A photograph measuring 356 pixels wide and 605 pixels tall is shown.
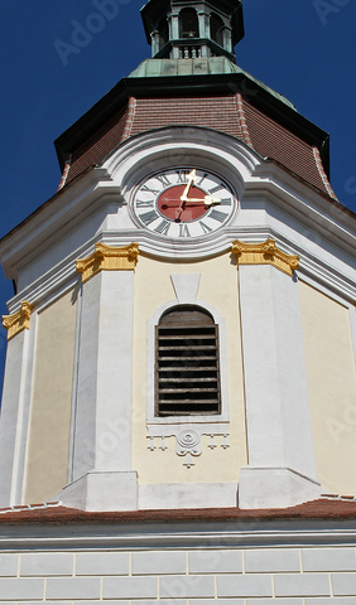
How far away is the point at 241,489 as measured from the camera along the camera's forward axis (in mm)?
14316

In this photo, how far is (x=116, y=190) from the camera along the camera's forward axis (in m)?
17.5

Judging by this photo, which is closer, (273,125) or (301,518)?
(301,518)

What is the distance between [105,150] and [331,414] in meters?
6.41

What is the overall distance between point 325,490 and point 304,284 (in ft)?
11.2

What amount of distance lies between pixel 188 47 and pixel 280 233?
742cm

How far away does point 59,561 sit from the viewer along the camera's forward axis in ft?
44.2

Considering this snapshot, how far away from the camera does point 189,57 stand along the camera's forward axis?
2344cm

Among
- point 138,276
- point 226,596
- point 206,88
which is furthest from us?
point 206,88

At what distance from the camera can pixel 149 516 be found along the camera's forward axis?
1367cm

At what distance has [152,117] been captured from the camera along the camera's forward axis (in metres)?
19.6

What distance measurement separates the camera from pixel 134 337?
15879mm

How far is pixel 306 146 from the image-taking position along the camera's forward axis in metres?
20.8

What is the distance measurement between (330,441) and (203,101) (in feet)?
21.7

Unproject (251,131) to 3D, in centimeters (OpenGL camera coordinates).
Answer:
(113, 260, -1940)

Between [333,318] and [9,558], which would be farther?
[333,318]

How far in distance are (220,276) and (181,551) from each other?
437 cm

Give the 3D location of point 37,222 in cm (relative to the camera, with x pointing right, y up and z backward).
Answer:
(-205, 116, -1849)

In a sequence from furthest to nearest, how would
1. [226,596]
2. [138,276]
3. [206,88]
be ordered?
[206,88] → [138,276] → [226,596]

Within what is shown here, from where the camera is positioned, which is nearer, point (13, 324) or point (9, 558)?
point (9, 558)

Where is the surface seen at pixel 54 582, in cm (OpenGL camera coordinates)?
(-133, -302, -1330)

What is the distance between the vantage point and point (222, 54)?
74.9 ft

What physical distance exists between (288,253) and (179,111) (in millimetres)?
3788
